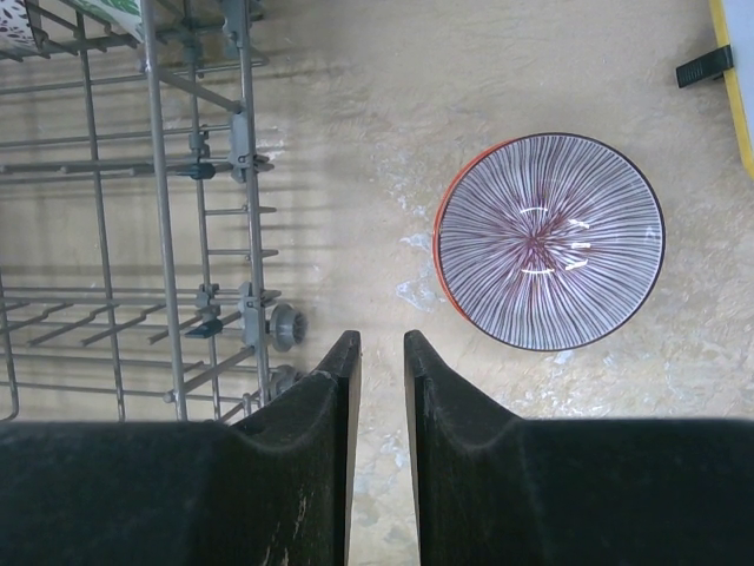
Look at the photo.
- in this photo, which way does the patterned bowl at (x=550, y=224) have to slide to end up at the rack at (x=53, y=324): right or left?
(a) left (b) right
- a
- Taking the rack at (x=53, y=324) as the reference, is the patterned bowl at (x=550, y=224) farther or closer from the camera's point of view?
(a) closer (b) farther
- a
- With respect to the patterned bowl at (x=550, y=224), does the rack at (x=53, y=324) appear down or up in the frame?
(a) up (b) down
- b
